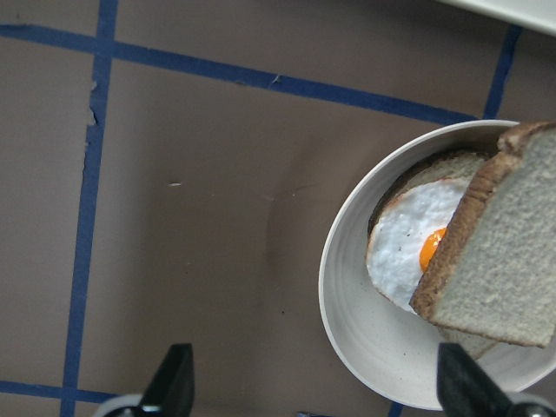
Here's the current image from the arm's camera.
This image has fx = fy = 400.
1. Taking rightward in the camera view as positive, is the sideways position of the fried egg at (x=408, y=230) minus that of the gripper positive or negative?
positive
2. Pushing it away from the image centre, which direction does the plate at (x=387, y=345) go: right or left?
right
3. Is the fried egg at (x=408, y=230) closer to the image's right edge than to its left edge?
yes
